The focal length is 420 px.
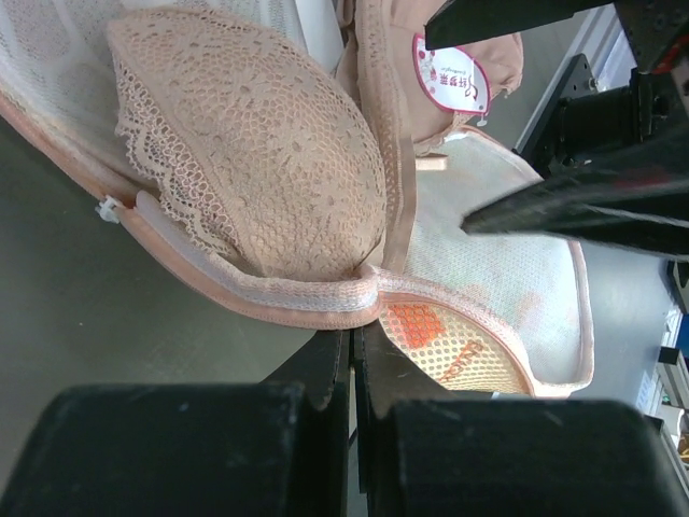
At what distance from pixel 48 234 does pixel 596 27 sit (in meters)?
0.596

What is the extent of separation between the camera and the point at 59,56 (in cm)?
14.3

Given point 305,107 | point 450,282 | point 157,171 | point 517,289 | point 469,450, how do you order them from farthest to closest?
point 517,289 → point 450,282 → point 305,107 → point 157,171 → point 469,450

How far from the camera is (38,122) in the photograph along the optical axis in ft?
0.427

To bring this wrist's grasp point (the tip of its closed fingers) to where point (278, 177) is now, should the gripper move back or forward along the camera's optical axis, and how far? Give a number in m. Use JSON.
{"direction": "back", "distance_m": 0.025}

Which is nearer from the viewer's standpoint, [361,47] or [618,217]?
[618,217]

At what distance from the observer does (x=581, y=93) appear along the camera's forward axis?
45.0 centimetres

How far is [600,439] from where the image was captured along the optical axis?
31mm

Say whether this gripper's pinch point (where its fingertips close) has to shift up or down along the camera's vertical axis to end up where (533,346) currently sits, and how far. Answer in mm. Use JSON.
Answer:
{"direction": "down", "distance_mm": 32}

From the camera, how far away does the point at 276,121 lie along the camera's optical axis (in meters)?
0.128

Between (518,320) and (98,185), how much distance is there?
22.3 cm

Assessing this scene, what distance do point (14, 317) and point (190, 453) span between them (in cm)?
16.9

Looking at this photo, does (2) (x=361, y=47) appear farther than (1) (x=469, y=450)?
Yes

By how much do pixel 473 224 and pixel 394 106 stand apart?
3.49 inches

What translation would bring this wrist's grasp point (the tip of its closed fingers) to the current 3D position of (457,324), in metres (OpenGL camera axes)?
(0.038, -0.004, -0.002)

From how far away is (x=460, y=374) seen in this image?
15.8 centimetres

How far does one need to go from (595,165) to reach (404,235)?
0.301ft

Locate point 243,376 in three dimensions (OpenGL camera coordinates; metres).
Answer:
(-0.055, -0.061, -0.217)

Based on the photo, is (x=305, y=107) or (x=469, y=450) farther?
(x=305, y=107)

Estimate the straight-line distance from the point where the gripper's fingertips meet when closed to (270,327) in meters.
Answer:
0.091

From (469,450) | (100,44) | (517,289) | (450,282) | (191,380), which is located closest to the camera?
(469,450)

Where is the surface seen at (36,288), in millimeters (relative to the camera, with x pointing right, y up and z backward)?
(-121, -11, -160)

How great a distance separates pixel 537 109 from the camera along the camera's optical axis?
1.337 feet

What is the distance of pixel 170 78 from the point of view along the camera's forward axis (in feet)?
0.404

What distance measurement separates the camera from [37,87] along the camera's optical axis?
0.133 meters

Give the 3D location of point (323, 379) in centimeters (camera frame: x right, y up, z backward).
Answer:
(-0.5, -2.3, -8.0)

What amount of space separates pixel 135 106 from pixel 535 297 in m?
0.238
